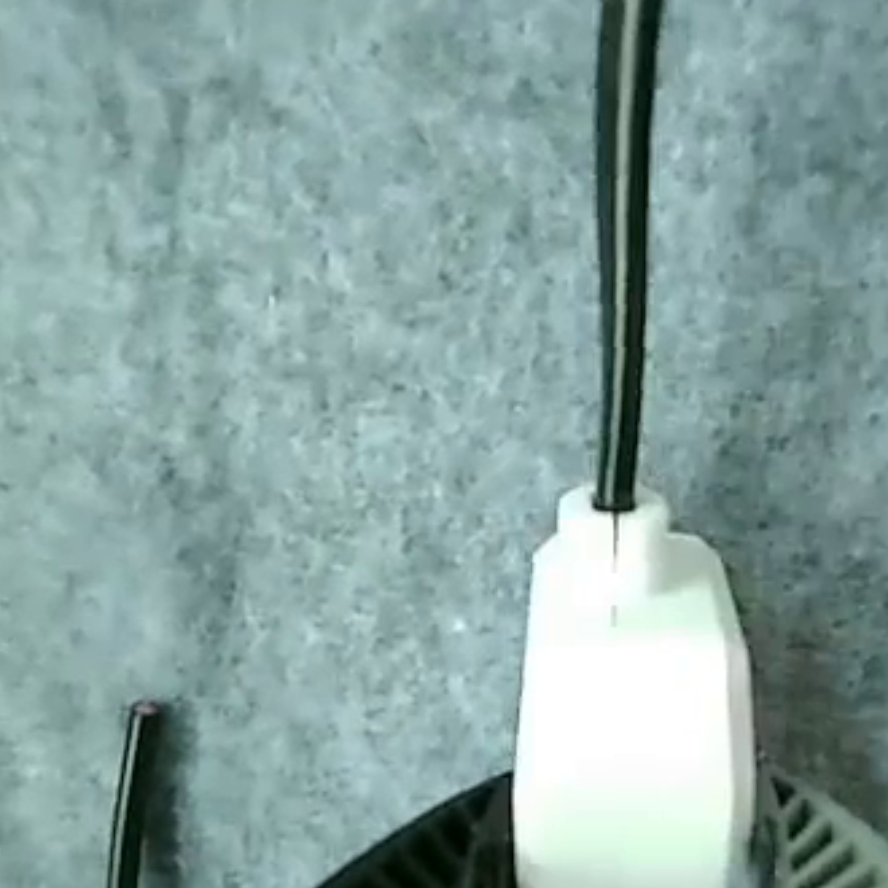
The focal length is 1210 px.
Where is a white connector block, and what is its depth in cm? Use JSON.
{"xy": [620, 730], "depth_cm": 11.0}
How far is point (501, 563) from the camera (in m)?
0.128
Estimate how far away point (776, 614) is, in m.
0.128
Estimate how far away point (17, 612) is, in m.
0.138
